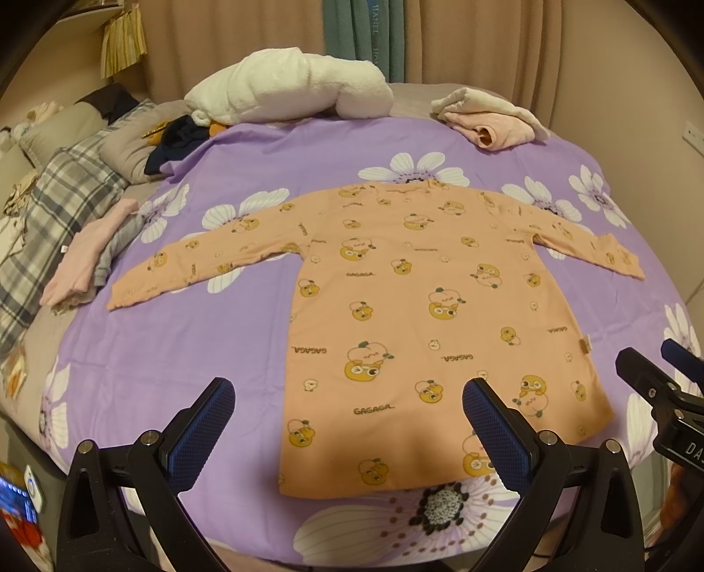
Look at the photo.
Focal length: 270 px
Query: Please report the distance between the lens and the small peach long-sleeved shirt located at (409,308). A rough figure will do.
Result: Somewhere near 293 millimeters.
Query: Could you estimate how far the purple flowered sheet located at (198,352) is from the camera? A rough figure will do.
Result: 271 millimeters, roughly.
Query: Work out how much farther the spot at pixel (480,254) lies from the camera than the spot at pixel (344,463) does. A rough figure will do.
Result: About 149 millimeters.
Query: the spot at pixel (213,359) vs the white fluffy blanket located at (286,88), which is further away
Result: My answer is the white fluffy blanket located at (286,88).
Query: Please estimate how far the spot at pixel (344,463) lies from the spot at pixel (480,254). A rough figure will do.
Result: My estimate is 310 millimeters.
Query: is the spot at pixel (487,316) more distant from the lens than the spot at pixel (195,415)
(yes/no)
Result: yes
